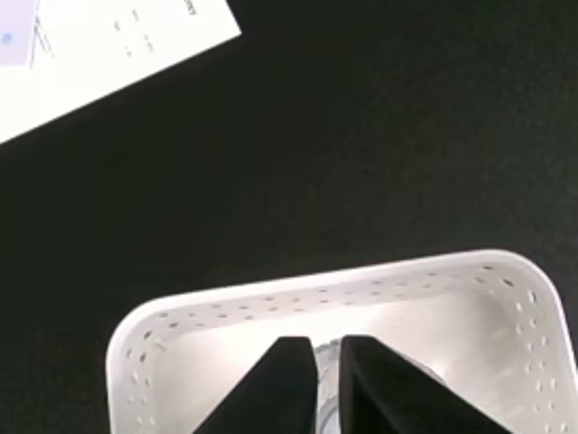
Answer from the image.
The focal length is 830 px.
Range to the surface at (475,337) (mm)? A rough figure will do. about 397 mm
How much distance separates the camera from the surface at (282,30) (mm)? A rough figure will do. about 447 mm
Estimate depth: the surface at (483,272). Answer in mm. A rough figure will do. about 384 mm
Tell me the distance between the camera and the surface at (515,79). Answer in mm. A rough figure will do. about 435 mm
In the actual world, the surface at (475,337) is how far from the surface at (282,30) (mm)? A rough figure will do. about 189 mm
